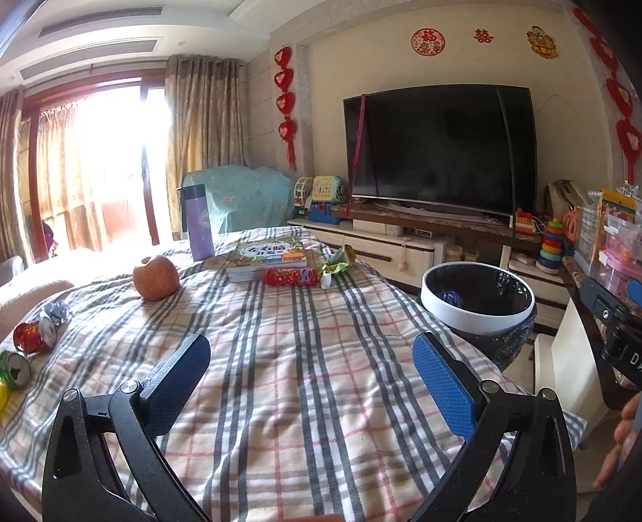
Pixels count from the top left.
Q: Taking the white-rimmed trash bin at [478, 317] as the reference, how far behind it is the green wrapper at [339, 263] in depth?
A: 0.193 meters.
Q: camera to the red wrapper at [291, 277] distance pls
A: 0.425 meters.
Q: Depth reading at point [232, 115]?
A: 2.353 meters.
